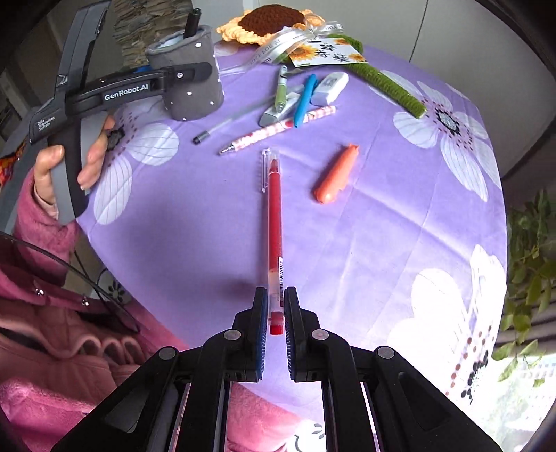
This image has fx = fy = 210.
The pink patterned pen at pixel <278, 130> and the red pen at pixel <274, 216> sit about 9.1 cm from each other.
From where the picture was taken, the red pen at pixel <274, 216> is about 14.9 cm away.
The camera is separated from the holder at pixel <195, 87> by 16.5 cm.
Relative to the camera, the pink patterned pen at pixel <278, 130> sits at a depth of 18.2 cm.
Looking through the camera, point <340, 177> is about 15.7 cm away.
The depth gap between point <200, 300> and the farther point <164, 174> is 3.9 cm.
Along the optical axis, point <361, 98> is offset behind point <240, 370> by 14.7 cm.
